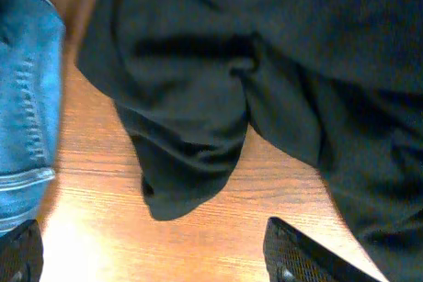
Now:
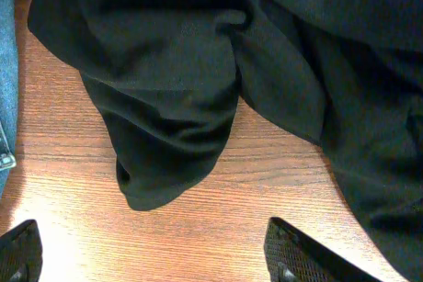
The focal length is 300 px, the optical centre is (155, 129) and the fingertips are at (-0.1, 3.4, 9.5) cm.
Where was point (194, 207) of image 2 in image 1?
[208, 219]
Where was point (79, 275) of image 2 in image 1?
[102, 278]
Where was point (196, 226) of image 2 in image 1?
[209, 237]
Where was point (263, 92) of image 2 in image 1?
[268, 123]
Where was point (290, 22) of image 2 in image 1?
[291, 68]
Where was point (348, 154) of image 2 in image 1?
[343, 177]
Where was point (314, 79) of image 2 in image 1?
[312, 113]
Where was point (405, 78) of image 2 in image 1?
[388, 114]
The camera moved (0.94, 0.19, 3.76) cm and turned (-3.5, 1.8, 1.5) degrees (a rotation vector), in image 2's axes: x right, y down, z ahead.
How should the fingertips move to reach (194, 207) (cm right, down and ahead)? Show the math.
Same point in image 1: (208, 219)
Lens distortion: small
With the camera's turn undone = (208, 219) rotated by (3.5, -1.8, -1.5) degrees = (200, 198)
Shift in y = 198 - 207 = -9 px, too small to triangulate
Depth by eye ≈ 23.3 cm
Right of the camera = (x - centre x) · depth / focal length = (194 - 155) · 23.3 / 300 = 3.0 cm
Down from the camera = (y - centre y) · depth / focal length = (207 - 129) · 23.3 / 300 = 6.1 cm
From the fingertips = (right, down, depth) - fingertips = (3.0, 6.1, 23.3) - (-0.1, 3.4, 9.5) = (3.1, 2.7, 13.8) cm
Would the fingertips close on that exact spot? no
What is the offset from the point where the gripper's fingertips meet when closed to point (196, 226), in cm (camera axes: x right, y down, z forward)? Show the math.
Same point in image 1: (209, 237)
Lens distortion: small
With the camera's turn undone = (209, 237) rotated by (3.5, -1.8, -1.5) degrees = (201, 215)
Shift in y = 215 - 226 = -11 px
Pixels from centre = 215 - 129 = 86 px
Depth = (focal length · move down - pixels from centre · move ahead) / shift = (300 · 0.19 - 86 · 3.76) / (-11) = (57 - 323.36) / (-11) = -266.36 / (-11) = 24.2 cm
Right of the camera = (x - centre x) · depth / focal length = (196 - 155) · 24.2 / 300 = 3.3 cm
Down from the camera = (y - centre y) · depth / focal length = (226 - 129) · 24.2 / 300 = 7.8 cm
From the fingertips = (right, down, depth) - fingertips = (3.3, 7.8, 24.2) - (-0.1, 3.4, 9.5) = (3.4, 4.4, 14.7) cm
Would the fingertips close on that exact spot? no
